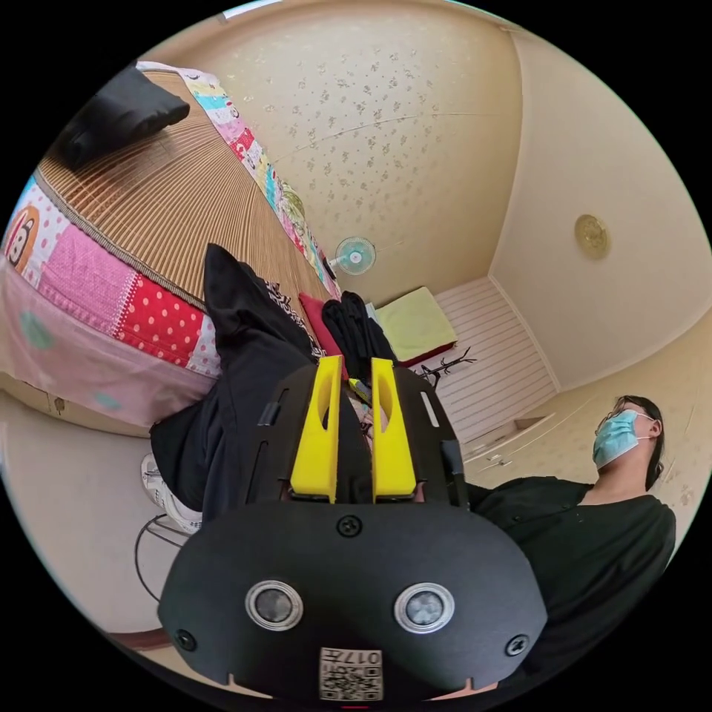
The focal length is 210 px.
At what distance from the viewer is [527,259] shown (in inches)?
94.58

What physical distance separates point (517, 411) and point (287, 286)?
12.471 feet

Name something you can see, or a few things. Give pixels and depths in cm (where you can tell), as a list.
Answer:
- straw mat (147,199)
- shoe (167,498)
- person (593,534)
- black long sleeve (237,357): 31.3 cm

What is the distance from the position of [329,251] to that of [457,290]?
2.688 metres

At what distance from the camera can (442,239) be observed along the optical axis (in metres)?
2.647

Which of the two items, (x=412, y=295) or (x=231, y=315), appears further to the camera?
(x=412, y=295)

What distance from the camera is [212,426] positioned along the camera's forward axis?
9.93 inches

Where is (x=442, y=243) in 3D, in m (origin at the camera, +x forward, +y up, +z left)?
(2.713, 1.822, -1.245)

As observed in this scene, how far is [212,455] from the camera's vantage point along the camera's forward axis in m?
0.242

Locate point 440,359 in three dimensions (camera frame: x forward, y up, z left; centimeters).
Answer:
(339.2, 8.3, -135.9)

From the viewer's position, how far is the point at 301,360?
1.196ft

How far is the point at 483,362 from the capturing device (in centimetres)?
326.0

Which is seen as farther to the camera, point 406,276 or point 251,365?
point 406,276

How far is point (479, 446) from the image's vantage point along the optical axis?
2900mm

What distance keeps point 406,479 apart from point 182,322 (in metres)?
0.348

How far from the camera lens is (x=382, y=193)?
181.9 centimetres

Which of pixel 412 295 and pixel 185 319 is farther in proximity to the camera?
pixel 412 295

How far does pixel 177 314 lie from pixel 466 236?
3.640 m
